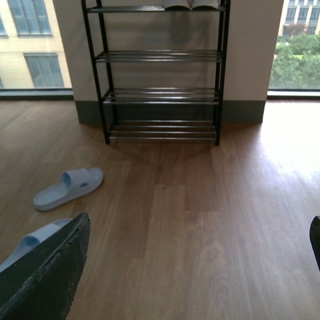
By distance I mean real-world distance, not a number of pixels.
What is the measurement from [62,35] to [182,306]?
1.122 metres

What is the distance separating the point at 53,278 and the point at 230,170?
3.181 ft

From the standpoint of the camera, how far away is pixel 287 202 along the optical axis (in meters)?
0.825

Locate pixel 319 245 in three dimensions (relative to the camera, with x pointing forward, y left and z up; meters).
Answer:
(0.088, -0.056, -0.030)

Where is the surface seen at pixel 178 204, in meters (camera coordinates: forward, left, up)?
(0.846, -0.062, -0.142)

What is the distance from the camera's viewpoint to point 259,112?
127.6cm

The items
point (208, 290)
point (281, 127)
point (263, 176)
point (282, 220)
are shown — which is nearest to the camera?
point (208, 290)

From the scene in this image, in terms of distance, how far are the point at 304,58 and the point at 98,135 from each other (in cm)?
123.6

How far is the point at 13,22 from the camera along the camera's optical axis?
1510mm

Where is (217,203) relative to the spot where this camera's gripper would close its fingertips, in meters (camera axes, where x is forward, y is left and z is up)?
(0.740, -0.170, -0.116)

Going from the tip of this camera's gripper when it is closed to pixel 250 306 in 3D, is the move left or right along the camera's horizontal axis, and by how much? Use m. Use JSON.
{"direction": "right", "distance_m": 0.183}

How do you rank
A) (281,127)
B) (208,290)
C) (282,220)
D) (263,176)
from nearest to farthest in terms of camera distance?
(208,290) < (282,220) < (263,176) < (281,127)

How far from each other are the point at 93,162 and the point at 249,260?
0.693 m

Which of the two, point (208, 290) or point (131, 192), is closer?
point (208, 290)

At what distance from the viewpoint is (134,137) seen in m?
1.222

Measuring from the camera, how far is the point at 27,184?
3.155ft

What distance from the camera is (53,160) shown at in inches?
43.03

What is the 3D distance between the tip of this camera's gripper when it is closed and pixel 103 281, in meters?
0.616

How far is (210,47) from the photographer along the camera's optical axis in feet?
3.644

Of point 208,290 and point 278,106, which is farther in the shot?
point 278,106

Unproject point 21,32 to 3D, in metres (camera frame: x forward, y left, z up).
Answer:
(1.530, 0.766, 0.706)

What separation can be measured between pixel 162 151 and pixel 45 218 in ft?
1.729

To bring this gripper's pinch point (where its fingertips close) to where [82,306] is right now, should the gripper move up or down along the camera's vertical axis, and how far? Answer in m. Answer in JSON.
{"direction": "down", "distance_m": 0.299}

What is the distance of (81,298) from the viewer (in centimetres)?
60.1

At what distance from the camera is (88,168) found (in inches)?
41.04

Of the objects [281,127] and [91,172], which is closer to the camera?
[91,172]

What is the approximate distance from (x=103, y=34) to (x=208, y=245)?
91.9cm
